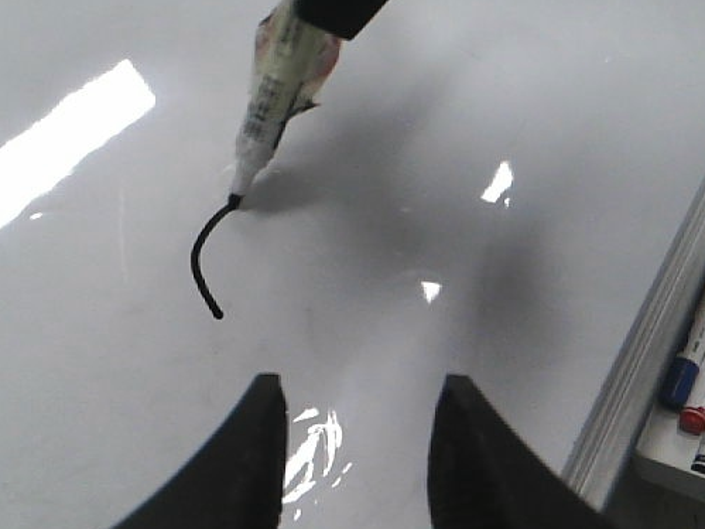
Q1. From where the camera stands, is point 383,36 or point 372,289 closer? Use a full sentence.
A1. Of point 383,36 and point 372,289, the shallower in depth is point 372,289.

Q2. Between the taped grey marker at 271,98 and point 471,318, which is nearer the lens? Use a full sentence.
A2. In the depth comparison of point 471,318 and the taped grey marker at 271,98, the closer one is the taped grey marker at 271,98.

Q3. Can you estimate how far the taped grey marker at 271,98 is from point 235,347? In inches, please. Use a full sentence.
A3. In the real scene, point 235,347 and the taped grey marker at 271,98 are separated by 3.3 inches, point to point.

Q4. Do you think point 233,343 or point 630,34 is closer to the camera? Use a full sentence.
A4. Comparing point 233,343 and point 630,34, the smaller distance from the camera belongs to point 233,343.

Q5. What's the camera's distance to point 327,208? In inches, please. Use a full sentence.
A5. The depth of point 327,208 is 10.4 inches.

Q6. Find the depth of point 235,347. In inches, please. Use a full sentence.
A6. Relative to the camera, point 235,347 sits at a depth of 9.1 inches.

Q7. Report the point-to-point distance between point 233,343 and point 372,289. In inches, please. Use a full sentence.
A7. The distance from point 233,343 to point 372,289 is 2.2 inches.

